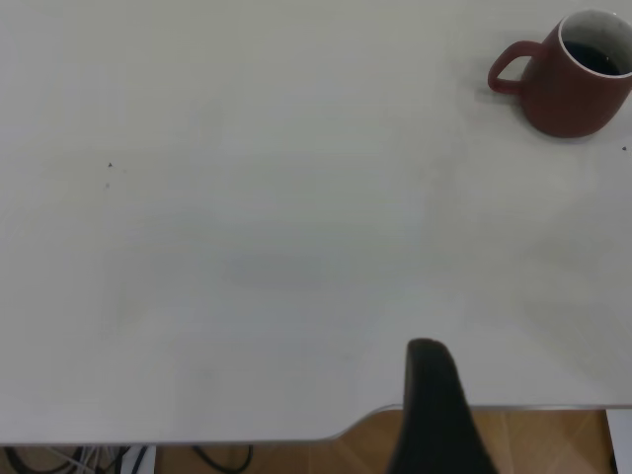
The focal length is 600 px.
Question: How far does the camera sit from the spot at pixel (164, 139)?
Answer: Close to 54.8 cm.

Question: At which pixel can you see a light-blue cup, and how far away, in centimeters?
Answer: I can't spot any light-blue cup.

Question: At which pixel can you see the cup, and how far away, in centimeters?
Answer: (573, 84), 51.9 cm

